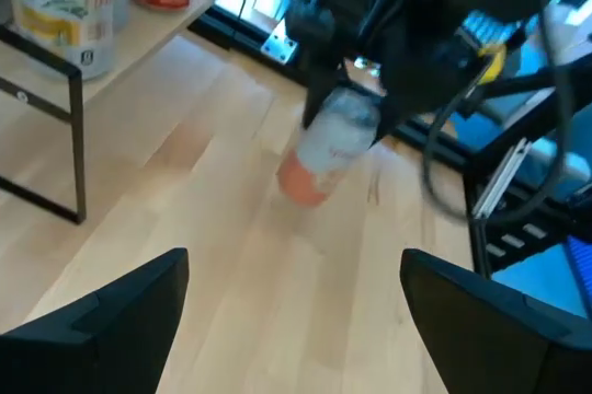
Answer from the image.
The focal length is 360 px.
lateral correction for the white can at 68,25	Left.
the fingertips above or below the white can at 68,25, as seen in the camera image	Below.
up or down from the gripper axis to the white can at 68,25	Up.
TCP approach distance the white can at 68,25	132 millimeters.
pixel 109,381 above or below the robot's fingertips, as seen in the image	Below.
